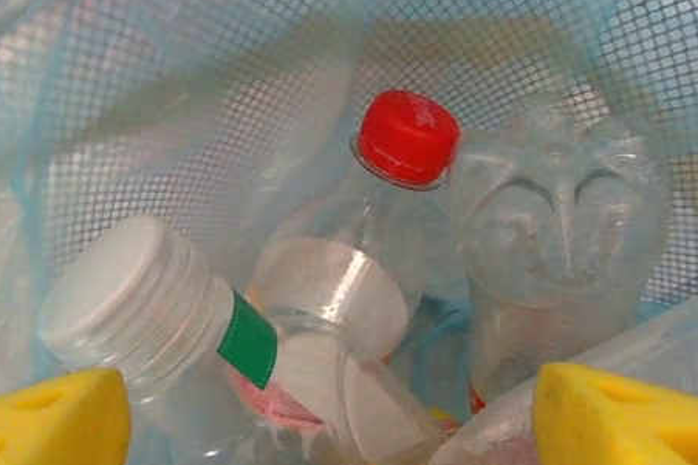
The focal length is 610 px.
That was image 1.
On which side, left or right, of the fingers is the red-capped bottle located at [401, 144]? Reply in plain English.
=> The lateral correction needed for the red-capped bottle located at [401, 144] is to the right.
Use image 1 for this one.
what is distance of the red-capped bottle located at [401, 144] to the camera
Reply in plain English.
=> The red-capped bottle located at [401, 144] is at a depth of 7.3 inches.
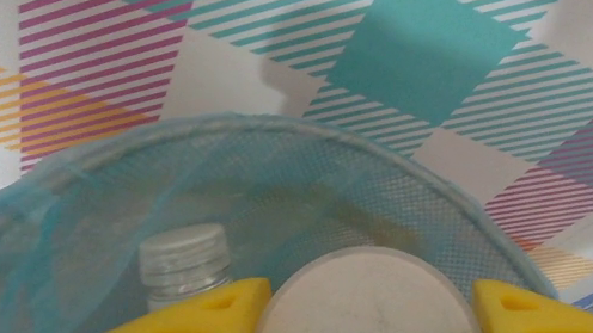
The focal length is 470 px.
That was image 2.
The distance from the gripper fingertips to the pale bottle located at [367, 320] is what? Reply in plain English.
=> Measured from the fingertips, the pale bottle located at [367, 320] is 0.7 inches away.
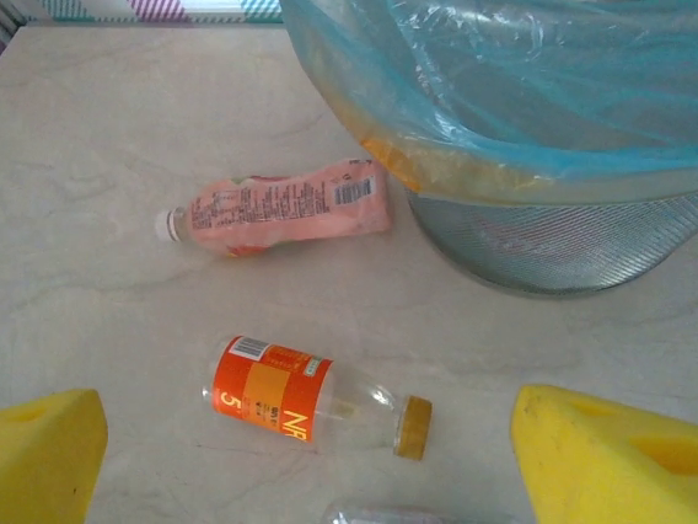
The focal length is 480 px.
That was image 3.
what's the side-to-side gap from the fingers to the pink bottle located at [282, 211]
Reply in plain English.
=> Laterally, the pink bottle located at [282, 211] lies away from the gripper tips by 0.7 inches to the left.
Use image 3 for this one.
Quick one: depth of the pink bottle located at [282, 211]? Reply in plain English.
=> Measured from the camera, the pink bottle located at [282, 211] is 15.4 inches away.
